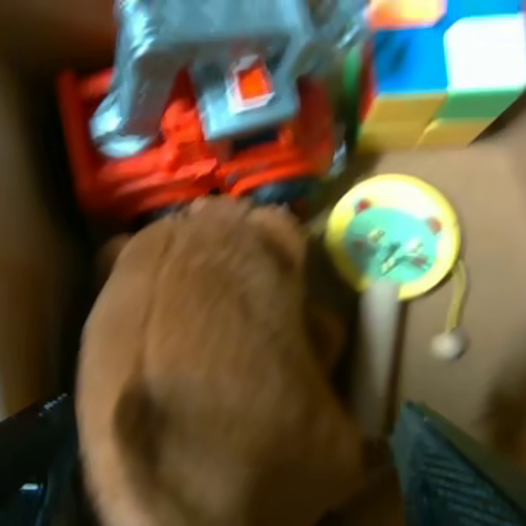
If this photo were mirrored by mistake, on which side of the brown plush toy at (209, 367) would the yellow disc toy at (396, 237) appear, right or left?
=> left
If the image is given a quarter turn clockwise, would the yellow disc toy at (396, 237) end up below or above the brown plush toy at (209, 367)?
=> below
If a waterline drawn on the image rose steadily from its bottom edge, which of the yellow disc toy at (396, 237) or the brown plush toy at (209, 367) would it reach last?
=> the yellow disc toy
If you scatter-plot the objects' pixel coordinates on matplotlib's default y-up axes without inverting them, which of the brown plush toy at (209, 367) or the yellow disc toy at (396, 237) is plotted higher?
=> the brown plush toy
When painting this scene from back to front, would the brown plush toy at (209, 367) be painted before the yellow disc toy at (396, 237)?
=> no
